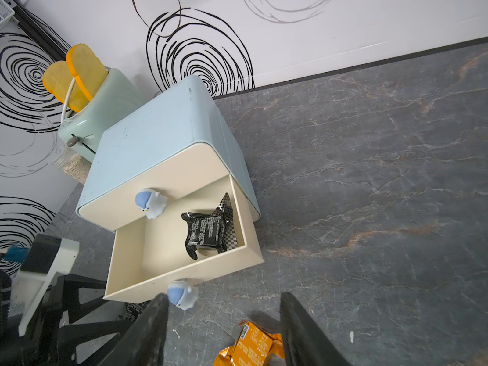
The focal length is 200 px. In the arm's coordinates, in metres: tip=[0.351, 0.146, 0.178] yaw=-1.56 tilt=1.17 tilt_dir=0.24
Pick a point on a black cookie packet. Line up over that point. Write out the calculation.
Black cookie packet: at (209, 227)
Spot straight below the gripper: (300, 328)
Offset right in the image ≈ -0.069 m
Offset up in the image ≈ 0.088 m
Image right, in the arm's axes = (cos(yaw), sin(yaw)) = (cos(-1.56), sin(-1.56)) = (0.011, -1.000)
Image up, in the arm's axes = (-sin(yaw), cos(yaw)) = (1.000, 0.011)
Move = offset right * image right + offset up * image up = -0.069 * (0.011, -1.000) + 0.088 * (1.000, 0.011) = (0.087, 0.070) m
Target = tip + move = (0.351, 0.146) + (0.087, 0.070) = (0.438, 0.216) m
Distance to move = sqrt(0.087^2 + 0.070^2) = 0.112 m
Lined up before moving (within 0.02 m)? 0.112 >= 0.02, so no
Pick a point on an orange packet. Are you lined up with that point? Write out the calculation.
Orange packet: at (251, 351)
Spot straight below the gripper: (300, 328)
Offset right in the image ≈ -0.048 m
Offset up in the image ≈ -0.017 m
Image right, in the arm's axes = (cos(yaw), sin(yaw)) = (cos(-1.56), sin(-1.56)) = (0.011, -1.000)
Image up, in the arm's axes = (-sin(yaw), cos(yaw)) = (1.000, 0.011)
Move = offset right * image right + offset up * image up = -0.048 * (0.011, -1.000) + (-0.017) * (1.000, 0.011) = (-0.018, 0.048) m
Target = tip + move = (0.351, 0.146) + (-0.018, 0.048) = (0.333, 0.194) m
Distance to move = sqrt((-0.018)^2 + 0.048^2) = 0.051 m
Lined up (within 0.02 m)? 0.051 >= 0.02, so no
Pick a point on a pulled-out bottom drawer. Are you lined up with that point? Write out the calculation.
Pulled-out bottom drawer: at (152, 261)
Spot straight below the gripper: (300, 328)
Offset right in the image ≈ -0.166 m
Offset up in the image ≈ 0.070 m
Image right, in the arm's axes = (cos(yaw), sin(yaw)) = (cos(-1.56), sin(-1.56)) = (0.011, -1.000)
Image up, in the arm's axes = (-sin(yaw), cos(yaw)) = (1.000, 0.011)
Move = offset right * image right + offset up * image up = -0.166 * (0.011, -1.000) + 0.070 * (1.000, 0.011) = (0.068, 0.167) m
Target = tip + move = (0.351, 0.146) + (0.068, 0.167) = (0.419, 0.313) m
Distance to move = sqrt(0.068^2 + 0.167^2) = 0.180 m
Lined up (within 0.02 m)? 0.180 >= 0.02, so no
